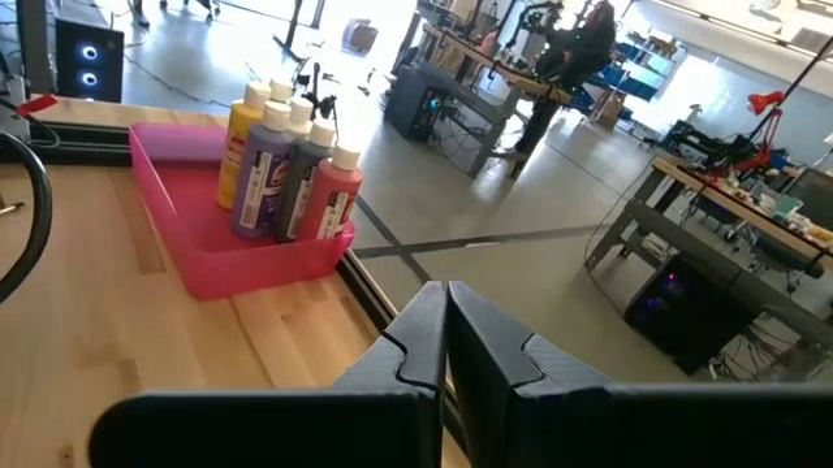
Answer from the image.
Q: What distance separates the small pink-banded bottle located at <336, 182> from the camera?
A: ~44.0 centimetres.
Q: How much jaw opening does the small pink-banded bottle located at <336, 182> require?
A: ~4.6 centimetres.
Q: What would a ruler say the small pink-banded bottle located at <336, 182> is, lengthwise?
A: ~10.5 centimetres.
